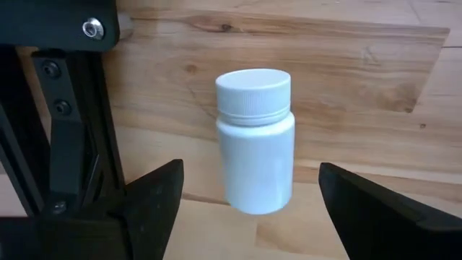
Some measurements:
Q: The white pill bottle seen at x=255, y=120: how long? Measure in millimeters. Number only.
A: 76
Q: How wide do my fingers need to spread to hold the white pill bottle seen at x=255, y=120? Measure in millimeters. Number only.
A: 37
